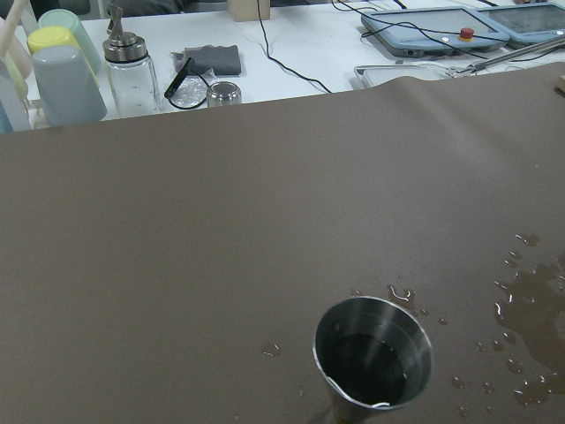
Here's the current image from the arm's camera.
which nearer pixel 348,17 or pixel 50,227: pixel 50,227
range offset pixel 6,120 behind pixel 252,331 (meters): 0.198
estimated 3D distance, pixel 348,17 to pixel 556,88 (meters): 0.646
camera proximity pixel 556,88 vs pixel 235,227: pixel 235,227
